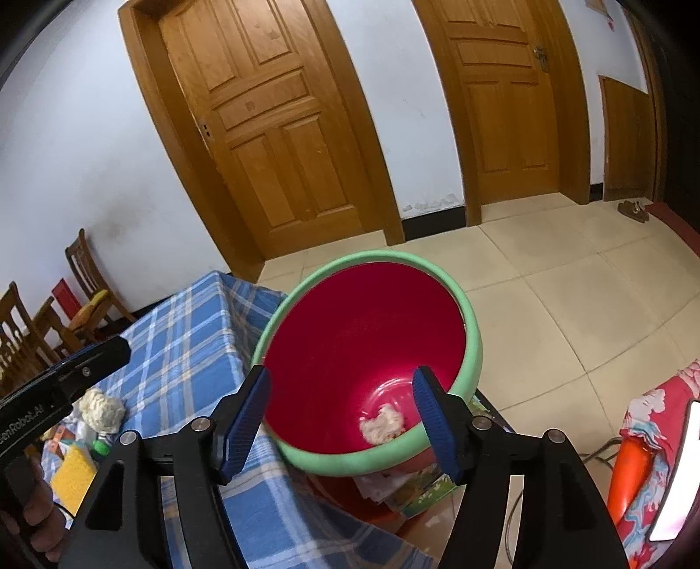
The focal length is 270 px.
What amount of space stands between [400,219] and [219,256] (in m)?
1.007

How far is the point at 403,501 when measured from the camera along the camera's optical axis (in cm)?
32.0

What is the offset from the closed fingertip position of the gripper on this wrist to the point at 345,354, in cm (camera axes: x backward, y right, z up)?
(-27.4, 0.2, -4.7)

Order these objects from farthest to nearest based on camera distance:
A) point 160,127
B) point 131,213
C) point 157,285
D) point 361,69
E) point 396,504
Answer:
point 157,285, point 131,213, point 160,127, point 361,69, point 396,504

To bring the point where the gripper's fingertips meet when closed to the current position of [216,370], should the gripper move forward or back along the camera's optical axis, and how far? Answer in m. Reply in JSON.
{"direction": "forward", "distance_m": 0.121}

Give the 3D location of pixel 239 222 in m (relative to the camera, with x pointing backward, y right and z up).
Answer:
(-1.459, -0.613, 0.450)

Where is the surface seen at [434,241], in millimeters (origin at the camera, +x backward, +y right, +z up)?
(-1291, 455, 293)

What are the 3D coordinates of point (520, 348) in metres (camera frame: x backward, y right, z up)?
(-0.708, 0.553, -0.154)

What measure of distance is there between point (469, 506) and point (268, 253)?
1722mm

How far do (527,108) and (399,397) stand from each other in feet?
5.510

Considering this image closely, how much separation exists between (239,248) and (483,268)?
125.5 centimetres

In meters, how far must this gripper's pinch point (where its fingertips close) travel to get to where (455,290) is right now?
0.155

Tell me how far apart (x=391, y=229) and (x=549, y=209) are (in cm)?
99.6

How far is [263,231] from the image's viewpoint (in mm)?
1560

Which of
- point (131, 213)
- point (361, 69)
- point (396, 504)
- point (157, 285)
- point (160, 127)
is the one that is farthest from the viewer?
point (157, 285)

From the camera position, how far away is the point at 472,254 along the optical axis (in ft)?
3.687

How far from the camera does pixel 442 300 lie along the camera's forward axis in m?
0.274

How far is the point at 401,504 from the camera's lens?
31.8cm

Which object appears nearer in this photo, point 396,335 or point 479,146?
point 396,335

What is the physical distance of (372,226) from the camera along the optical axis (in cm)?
153.0

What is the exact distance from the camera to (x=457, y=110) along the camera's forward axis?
0.912m

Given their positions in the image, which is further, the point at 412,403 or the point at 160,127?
the point at 160,127

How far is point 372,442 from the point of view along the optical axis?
0.363 meters

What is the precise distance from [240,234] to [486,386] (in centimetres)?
141.9

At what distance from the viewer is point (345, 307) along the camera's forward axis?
0.361 meters

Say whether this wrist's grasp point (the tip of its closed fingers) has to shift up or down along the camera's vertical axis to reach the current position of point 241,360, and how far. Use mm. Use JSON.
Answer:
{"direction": "down", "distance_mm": 27}

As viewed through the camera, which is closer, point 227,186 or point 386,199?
point 386,199
